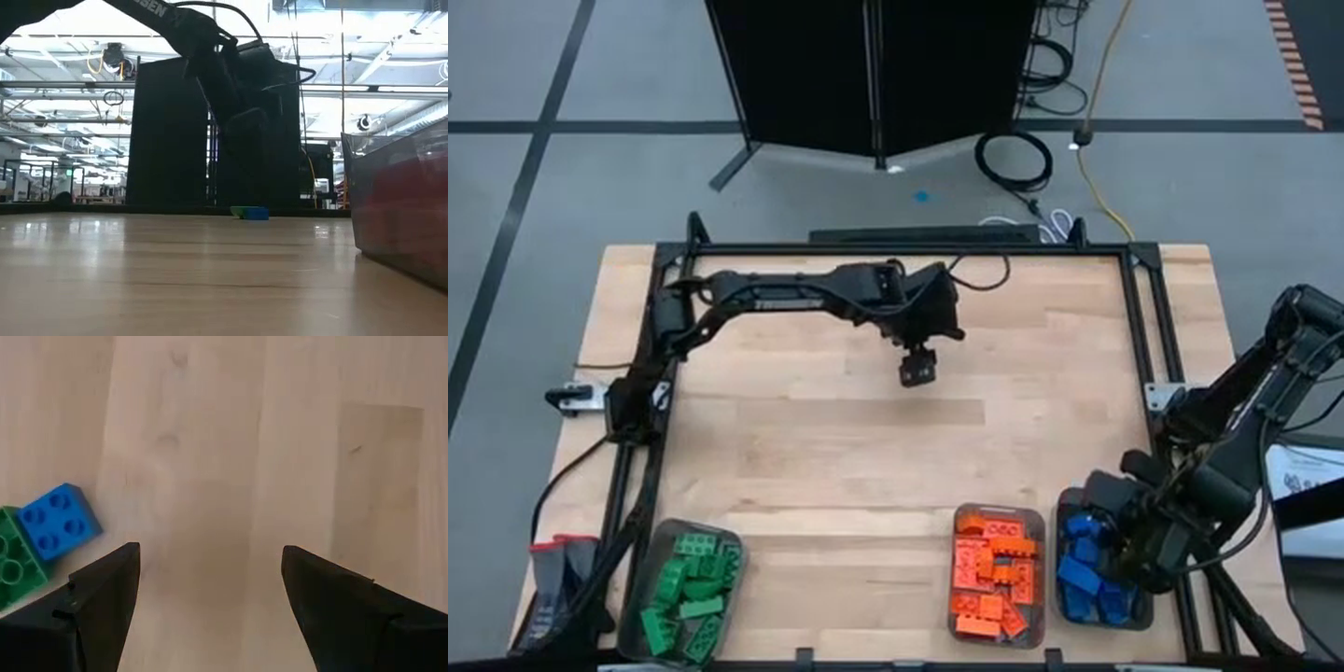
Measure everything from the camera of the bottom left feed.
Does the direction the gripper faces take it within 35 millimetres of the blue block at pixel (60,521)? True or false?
False.

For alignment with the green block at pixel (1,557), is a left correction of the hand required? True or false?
True.

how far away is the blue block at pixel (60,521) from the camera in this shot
159 millimetres.

